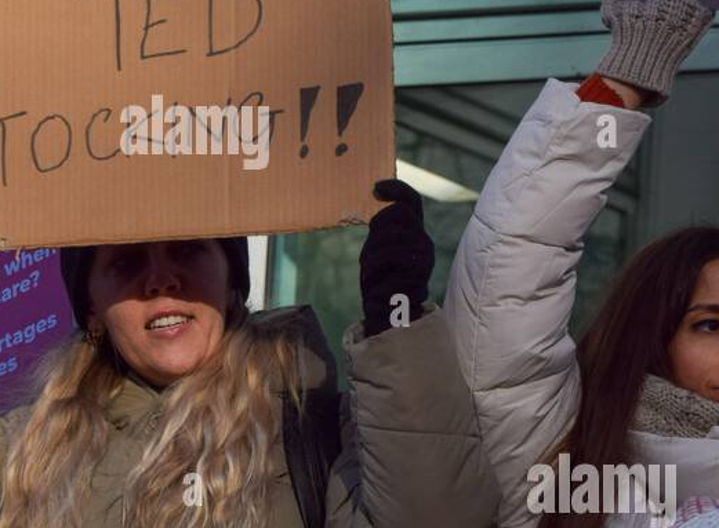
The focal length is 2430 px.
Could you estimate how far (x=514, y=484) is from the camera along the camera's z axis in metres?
3.46

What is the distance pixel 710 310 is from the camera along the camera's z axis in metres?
3.67

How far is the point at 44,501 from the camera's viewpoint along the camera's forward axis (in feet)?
10.6

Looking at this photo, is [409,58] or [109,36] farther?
[409,58]

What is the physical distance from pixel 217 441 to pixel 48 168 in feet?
1.48

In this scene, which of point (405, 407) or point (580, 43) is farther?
point (580, 43)

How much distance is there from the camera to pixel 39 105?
3.35m

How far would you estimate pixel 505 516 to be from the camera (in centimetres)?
348

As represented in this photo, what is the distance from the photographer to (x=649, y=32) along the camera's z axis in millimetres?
3404

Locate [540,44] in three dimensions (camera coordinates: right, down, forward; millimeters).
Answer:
(536, -653, 7261)

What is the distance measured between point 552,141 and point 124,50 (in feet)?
1.97

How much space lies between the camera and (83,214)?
3.28 metres

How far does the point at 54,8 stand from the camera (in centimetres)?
337

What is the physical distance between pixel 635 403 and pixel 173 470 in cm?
74

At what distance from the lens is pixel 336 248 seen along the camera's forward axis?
24.5 ft

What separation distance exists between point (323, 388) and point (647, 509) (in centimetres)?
49

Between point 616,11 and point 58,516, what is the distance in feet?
3.47

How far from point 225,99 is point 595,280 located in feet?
13.0

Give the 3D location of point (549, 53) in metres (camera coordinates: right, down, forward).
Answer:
(0.56, -0.63, 7.25)

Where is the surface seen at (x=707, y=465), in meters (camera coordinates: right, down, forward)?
(0.49, 0.29, 3.51)

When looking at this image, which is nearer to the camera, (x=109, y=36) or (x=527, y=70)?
(x=109, y=36)
